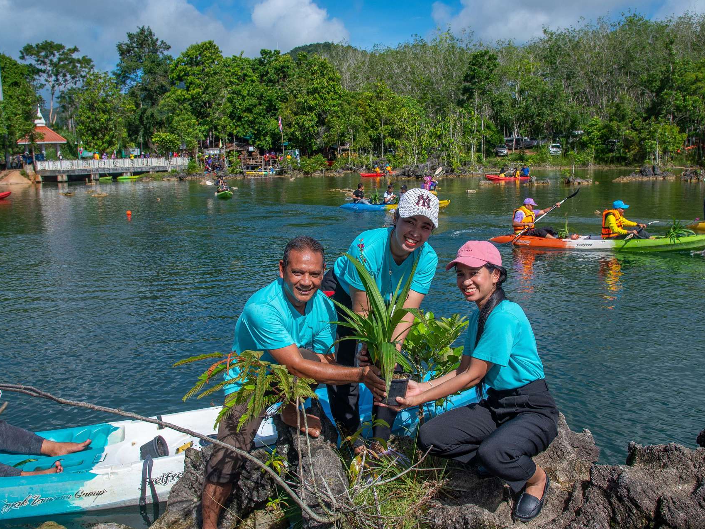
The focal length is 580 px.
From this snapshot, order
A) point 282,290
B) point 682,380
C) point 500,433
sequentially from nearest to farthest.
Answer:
point 500,433
point 282,290
point 682,380

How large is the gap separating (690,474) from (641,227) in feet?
46.4

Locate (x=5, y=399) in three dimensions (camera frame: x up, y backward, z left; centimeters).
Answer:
(-185, -816, 477)

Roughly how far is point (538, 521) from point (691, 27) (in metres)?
81.0

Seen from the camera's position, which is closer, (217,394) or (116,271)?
(217,394)

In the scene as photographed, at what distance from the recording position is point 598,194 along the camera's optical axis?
3198 centimetres

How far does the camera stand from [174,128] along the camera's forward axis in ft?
180

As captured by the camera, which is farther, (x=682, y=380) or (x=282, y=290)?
(x=682, y=380)

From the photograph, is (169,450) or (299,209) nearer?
(169,450)

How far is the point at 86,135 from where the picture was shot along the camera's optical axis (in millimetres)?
55439

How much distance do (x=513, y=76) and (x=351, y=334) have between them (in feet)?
198

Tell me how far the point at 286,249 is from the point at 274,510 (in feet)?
6.48

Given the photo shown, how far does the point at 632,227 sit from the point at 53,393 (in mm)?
15014

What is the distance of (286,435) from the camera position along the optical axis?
4284 mm

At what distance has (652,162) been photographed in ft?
149

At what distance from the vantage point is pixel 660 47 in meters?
61.7

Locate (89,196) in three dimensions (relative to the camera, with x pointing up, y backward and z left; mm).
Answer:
(4388, -37549, 16825)

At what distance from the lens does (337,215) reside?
2632 cm

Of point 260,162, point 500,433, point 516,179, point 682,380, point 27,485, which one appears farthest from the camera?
point 260,162

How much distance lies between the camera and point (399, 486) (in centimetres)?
390

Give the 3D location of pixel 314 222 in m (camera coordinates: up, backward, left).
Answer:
(1.80, -24.47, 1.59)

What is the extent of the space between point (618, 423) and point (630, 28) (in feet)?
240

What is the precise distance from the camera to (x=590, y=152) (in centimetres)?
5252
